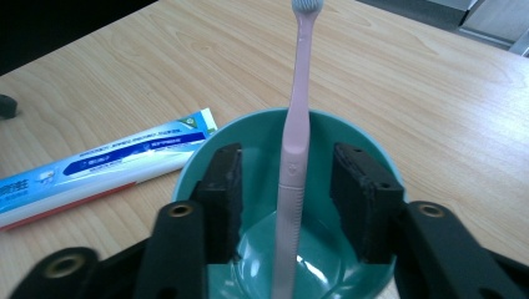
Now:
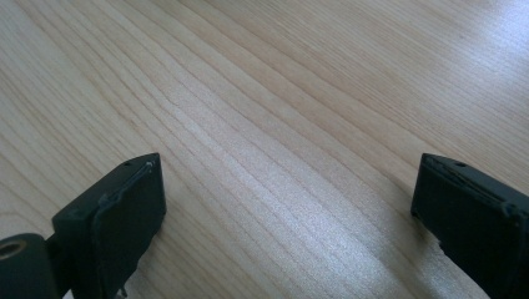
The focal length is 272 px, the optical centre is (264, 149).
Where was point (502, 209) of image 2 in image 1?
on the gripper
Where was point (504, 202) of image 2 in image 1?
on the gripper
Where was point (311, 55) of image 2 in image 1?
out of view
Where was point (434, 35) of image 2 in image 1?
out of view
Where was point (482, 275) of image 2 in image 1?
on the gripper
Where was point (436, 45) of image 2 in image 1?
out of view
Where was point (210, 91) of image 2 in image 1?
out of view
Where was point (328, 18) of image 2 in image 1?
out of view
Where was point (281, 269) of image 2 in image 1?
out of view
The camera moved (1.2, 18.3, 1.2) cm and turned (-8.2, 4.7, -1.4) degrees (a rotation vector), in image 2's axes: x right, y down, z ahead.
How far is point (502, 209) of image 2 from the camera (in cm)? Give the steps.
Match in image 1: it moves with the camera, so can't triangulate
Estimated depth ~ 5.7 cm
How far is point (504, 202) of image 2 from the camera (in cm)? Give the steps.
Match in image 1: it moves with the camera, so can't triangulate
Estimated depth ~ 5.8 cm
